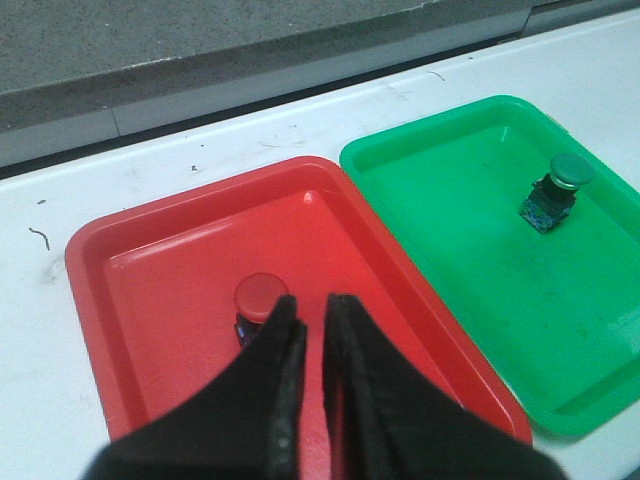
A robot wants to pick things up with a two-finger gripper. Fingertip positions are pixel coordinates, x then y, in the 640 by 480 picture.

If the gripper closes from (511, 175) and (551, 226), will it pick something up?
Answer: No

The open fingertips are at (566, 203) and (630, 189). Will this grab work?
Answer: No

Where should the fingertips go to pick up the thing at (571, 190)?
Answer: [[520, 193], [595, 184]]

